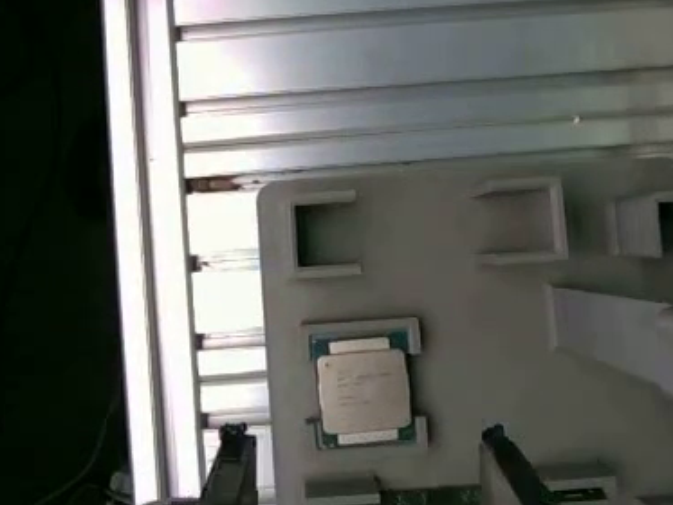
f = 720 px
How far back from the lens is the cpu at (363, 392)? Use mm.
The cpu at (363, 392) sits about 348 millimeters away.

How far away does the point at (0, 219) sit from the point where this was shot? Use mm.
Looks like 1157 millimeters.

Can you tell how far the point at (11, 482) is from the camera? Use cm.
It's about 118.1 centimeters away.

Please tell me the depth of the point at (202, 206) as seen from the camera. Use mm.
Maybe 364 millimeters.

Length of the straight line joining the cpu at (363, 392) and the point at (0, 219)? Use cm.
Just about 99.7 centimeters.

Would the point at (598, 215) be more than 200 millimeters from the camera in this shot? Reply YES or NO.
YES.

